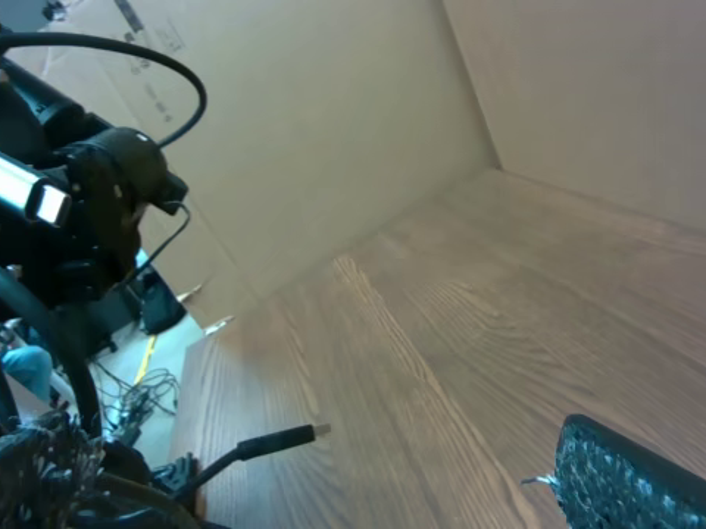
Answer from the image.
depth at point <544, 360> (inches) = 22.4
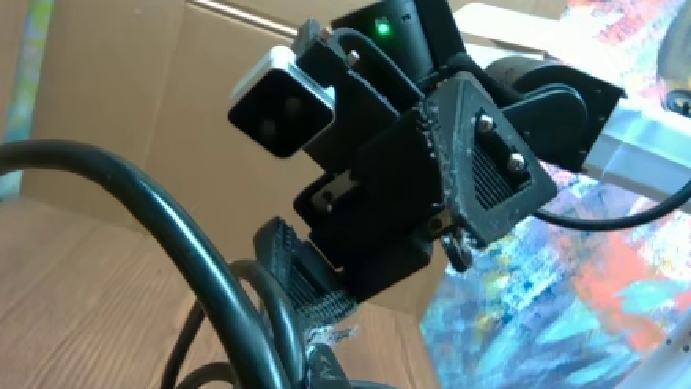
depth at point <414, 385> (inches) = 31.8
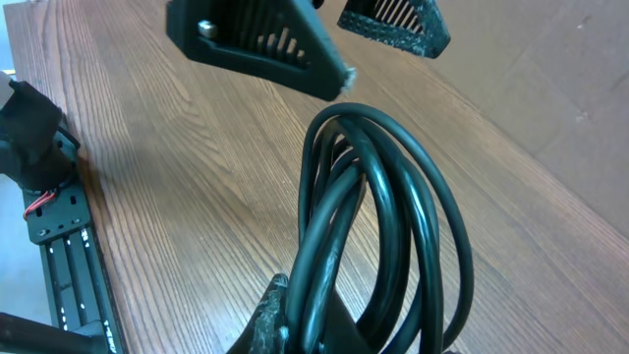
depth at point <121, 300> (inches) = 15.6
